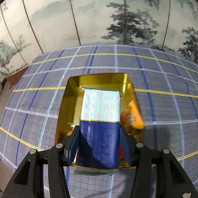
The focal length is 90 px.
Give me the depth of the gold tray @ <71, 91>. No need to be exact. Approximately 28 centimetres.
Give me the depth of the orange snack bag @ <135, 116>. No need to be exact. Approximately 17 centimetres.
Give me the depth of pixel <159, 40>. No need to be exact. Approximately 74 centimetres.
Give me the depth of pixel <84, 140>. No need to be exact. Approximately 10 centimetres.
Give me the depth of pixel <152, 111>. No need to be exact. Approximately 23 centimetres.
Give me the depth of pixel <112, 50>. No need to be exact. Approximately 43 centimetres.
